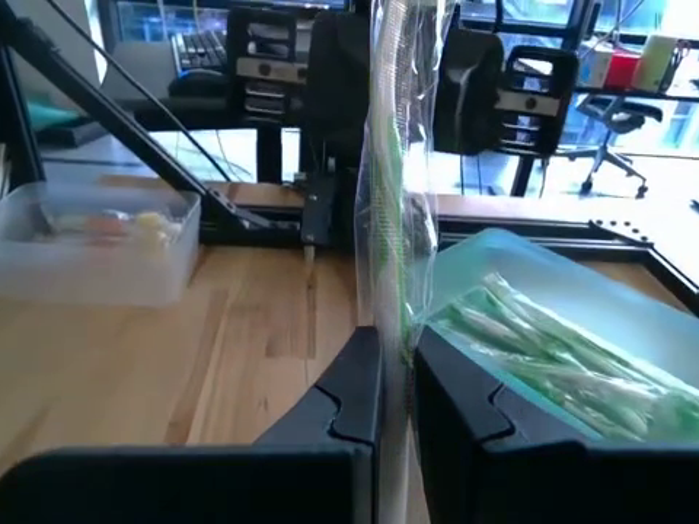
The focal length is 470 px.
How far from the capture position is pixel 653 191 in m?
3.189

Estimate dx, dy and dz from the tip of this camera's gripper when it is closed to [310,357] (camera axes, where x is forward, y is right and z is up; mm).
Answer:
(295, -44, -63)

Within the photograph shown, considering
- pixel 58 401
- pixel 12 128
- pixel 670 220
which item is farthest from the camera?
pixel 670 220

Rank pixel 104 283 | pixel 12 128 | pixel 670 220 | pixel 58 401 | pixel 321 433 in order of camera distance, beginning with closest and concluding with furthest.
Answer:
pixel 321 433 < pixel 58 401 < pixel 104 283 < pixel 12 128 < pixel 670 220

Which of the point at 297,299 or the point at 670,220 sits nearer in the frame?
the point at 297,299

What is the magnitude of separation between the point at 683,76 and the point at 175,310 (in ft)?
8.460

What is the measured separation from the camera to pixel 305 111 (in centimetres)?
24.5

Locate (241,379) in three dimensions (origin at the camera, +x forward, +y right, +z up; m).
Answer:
(0.378, -0.086, -0.094)

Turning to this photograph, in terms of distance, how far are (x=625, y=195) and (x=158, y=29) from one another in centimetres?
323.8

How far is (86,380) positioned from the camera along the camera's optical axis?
362 millimetres

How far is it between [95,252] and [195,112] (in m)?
0.484

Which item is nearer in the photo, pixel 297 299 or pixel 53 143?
pixel 297 299

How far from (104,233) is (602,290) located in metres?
0.463

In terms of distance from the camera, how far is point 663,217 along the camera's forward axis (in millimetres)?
2819

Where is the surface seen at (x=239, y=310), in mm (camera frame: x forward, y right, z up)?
(448, -104, -46)

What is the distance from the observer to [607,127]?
3.011 meters

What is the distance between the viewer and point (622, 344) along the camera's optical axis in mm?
423

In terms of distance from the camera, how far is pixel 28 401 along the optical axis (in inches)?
13.46

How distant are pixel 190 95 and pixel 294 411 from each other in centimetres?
86.0

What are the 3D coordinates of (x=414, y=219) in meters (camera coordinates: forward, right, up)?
(0.107, 0.015, 0.010)

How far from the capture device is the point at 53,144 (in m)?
2.818

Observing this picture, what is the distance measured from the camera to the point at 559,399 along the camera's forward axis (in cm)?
35.7

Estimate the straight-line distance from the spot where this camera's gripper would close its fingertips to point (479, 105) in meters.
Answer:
0.177

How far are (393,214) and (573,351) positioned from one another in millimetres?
365

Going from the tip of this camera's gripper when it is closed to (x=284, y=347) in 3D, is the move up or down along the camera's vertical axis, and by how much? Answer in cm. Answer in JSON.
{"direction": "down", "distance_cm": 5.6}

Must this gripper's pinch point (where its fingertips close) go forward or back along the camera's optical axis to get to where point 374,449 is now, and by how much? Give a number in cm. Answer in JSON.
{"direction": "back", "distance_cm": 4.9}

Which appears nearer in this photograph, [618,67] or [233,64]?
[233,64]
